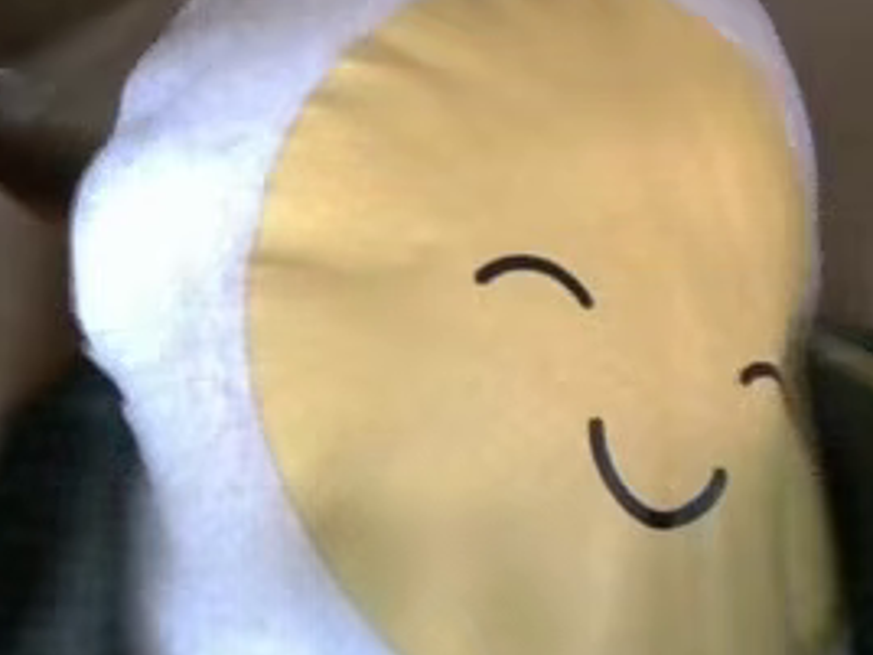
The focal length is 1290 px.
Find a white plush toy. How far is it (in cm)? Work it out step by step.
Location: (444, 239)
Endpoints: (145, 454), (798, 415)
Span in pixels = √((798 - 145)² + (454 - 415)²) = 654 px
Actual span ≈ 4.5 cm
Distance = focal length · actual span / span in pixels = 1290 · 4.5 / 654 = 8.9 cm
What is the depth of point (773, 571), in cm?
8.5
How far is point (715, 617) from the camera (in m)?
0.083
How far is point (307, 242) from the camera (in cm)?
8.2
